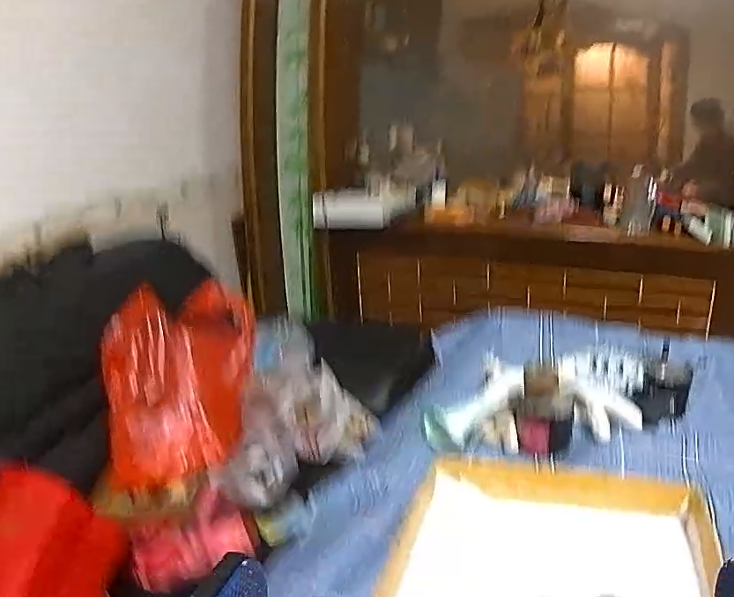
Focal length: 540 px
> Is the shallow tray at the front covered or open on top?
It is open on top.
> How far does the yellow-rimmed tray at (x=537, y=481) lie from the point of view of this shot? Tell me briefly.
Around 0.409 metres.
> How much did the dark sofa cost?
Can't tell from the photo.
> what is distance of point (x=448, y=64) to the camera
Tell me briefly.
1.483 metres.
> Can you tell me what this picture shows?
It is a blurry view of a cluttered room with a cloth-covered surface, plastic bags on a dark sofa, and a wooden cabinet crowded with items at the back.
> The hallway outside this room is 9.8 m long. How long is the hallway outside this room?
9.8 m
